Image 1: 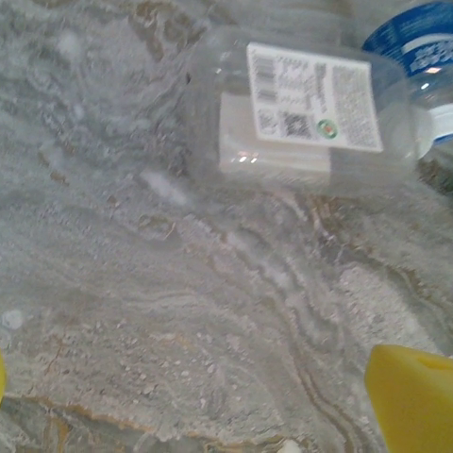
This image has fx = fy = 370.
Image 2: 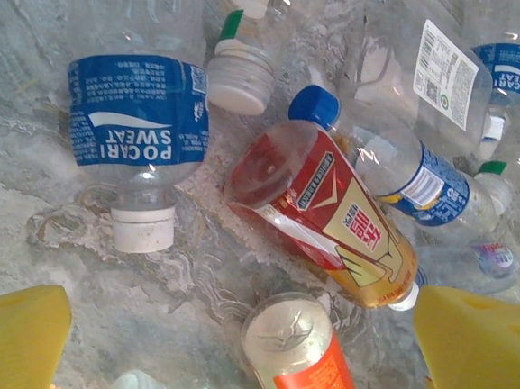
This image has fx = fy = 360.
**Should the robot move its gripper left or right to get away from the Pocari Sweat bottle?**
Right.

